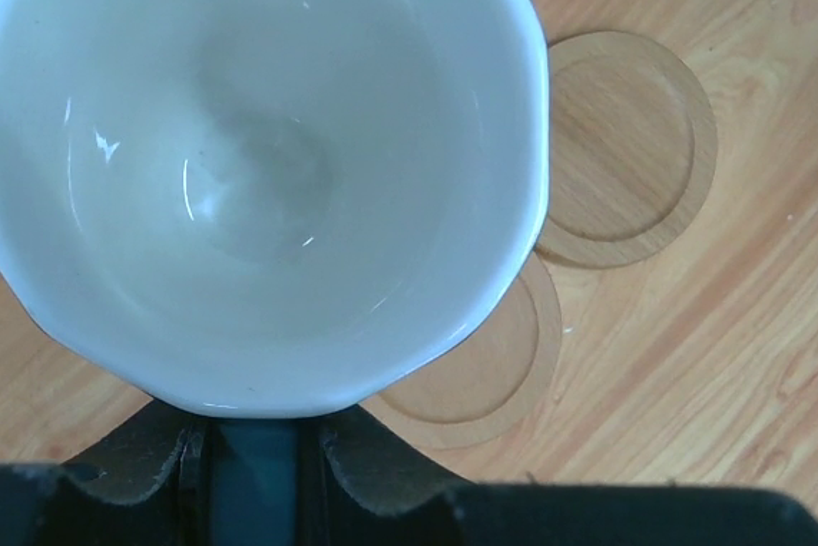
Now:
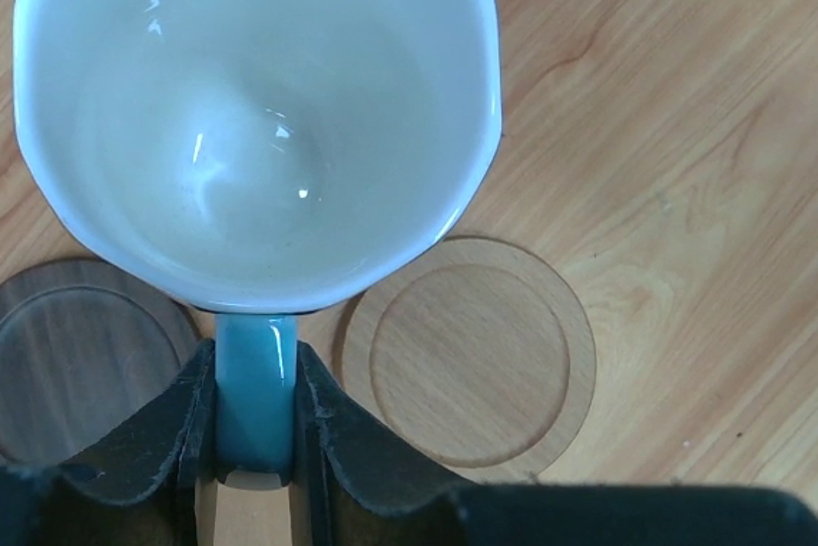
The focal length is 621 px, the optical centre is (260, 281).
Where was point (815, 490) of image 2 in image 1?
out of view
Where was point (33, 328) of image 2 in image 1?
hidden
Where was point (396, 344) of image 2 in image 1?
hidden
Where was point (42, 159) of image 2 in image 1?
moved
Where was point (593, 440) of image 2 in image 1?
[711, 215]
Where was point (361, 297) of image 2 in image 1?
hidden
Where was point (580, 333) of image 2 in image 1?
[703, 115]
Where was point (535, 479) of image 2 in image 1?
[664, 250]
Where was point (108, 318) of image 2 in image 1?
hidden
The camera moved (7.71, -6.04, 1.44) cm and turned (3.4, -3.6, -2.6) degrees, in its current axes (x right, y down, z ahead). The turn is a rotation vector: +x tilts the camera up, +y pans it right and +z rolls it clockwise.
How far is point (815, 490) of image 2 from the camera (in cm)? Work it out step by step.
In image 1: out of view, so can't triangulate
Depth ≈ 22.0 cm
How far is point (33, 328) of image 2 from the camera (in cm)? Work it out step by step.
In image 1: hidden, so can't triangulate
Depth ≈ 21.3 cm
